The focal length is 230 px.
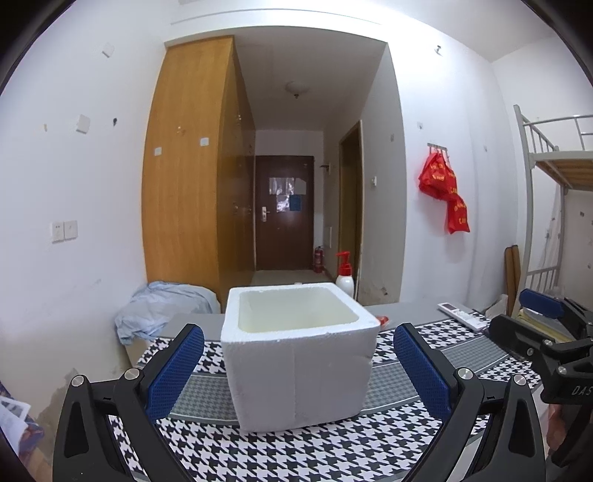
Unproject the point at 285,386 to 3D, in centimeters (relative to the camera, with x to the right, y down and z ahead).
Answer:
(-1.5, 14.5, 22.9)

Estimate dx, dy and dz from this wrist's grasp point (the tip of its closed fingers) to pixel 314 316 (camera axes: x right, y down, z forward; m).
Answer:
(0.028, 0.068, 0.257)

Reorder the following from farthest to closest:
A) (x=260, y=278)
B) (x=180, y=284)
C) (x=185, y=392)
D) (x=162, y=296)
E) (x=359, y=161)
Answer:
(x=260, y=278)
(x=359, y=161)
(x=180, y=284)
(x=162, y=296)
(x=185, y=392)

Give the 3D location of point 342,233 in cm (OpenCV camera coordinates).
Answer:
(57.5, -31.6, 295.0)

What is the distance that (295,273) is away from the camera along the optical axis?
391.7cm

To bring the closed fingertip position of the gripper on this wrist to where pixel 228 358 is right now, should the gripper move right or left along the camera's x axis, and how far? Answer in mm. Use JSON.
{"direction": "left", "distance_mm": 71}

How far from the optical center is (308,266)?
13.618 ft

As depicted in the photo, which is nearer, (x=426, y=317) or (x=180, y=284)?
(x=426, y=317)

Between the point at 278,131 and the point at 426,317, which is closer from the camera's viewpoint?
the point at 426,317

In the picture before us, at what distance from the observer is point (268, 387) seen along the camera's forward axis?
22.5cm

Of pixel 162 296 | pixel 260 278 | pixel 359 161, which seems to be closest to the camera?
pixel 162 296

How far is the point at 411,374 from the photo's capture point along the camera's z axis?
0.276 feet

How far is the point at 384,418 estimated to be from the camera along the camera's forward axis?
25.8cm

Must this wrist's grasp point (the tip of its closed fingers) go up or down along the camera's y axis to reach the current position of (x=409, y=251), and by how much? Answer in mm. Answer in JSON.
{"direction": "up", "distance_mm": 76}

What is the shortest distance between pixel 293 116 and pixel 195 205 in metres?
2.588

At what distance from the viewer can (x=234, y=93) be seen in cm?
156.0

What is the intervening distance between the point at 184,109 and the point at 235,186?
0.917 meters

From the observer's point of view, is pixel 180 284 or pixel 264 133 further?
pixel 264 133

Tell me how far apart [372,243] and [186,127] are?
1.801 metres

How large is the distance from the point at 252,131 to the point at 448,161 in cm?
279.9

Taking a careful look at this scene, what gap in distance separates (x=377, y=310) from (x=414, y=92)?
1674mm

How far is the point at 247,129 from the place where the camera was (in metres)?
2.572

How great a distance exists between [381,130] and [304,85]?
1.203 metres

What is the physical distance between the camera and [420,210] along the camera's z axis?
141.5 cm

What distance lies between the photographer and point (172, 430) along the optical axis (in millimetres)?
218

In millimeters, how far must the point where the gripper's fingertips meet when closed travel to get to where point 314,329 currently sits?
114

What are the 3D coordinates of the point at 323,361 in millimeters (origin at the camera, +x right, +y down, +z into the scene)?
(28, 114, 232)
